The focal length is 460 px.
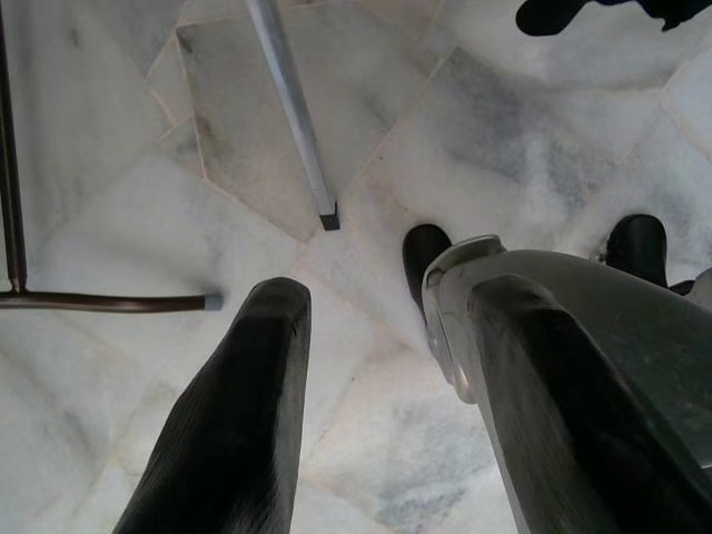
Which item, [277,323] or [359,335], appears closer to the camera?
[277,323]

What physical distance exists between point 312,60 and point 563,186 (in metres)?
0.377

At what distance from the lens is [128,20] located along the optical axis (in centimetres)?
60.8

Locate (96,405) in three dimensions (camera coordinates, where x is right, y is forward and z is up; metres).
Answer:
(-0.407, 0.678, -0.209)

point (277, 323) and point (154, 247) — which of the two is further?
point (154, 247)

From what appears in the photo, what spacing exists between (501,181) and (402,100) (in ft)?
0.564

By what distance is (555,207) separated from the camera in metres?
0.603

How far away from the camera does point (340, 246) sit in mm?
625

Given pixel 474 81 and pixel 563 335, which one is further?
pixel 474 81

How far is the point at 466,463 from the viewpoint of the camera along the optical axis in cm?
64.3

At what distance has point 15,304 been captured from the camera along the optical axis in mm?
514

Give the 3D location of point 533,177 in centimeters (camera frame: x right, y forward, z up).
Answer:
(22.8, 60.0, 12.1)

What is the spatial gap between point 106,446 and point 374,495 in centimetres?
41.7

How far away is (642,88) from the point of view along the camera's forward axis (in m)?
0.581

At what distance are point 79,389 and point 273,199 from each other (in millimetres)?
419

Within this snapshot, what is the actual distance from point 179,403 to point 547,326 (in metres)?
0.057

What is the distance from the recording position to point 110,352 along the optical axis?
66.6 centimetres

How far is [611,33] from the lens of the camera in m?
0.575

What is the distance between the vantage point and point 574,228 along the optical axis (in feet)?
1.983

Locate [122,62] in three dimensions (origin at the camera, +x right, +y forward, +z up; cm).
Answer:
(-33.2, 61.5, 28.4)

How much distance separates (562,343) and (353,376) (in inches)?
23.35
